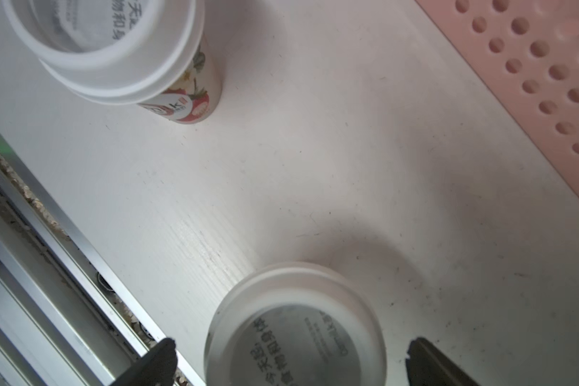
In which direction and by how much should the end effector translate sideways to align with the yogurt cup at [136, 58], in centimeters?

left by 5.7 cm

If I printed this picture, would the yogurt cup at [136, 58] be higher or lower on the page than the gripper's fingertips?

higher

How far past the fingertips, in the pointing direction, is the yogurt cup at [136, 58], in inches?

1.5 in

